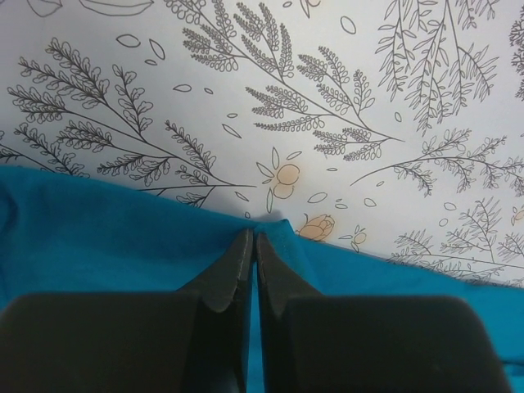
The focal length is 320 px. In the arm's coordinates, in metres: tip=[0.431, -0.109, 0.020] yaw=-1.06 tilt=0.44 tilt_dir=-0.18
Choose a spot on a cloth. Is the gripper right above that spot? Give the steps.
Cloth: pixel (75, 233)
Where the gripper would land: (249, 232)
Offset right in the image: about -0.071 m
Offset up in the image: about 0.016 m
Image right, in the arm's axes = (cos(yaw), sin(yaw)) = (cos(-1.06), sin(-1.06)) = (0.489, -0.872)
Image up, in the arm's axes = (-sin(yaw), cos(yaw)) = (0.872, 0.489)
Move = offset right * image right + offset up * image up = -0.071 * (0.489, -0.872) + 0.016 * (0.872, 0.489) = (-0.021, 0.070) m
New position = tip + move = (0.431, -0.109) + (-0.021, 0.070) = (0.410, -0.039) m
Distance to move = sqrt((-0.021)^2 + 0.070^2) = 0.073 m
Lined up (within 0.02 m)? 0.073 >= 0.02, so no
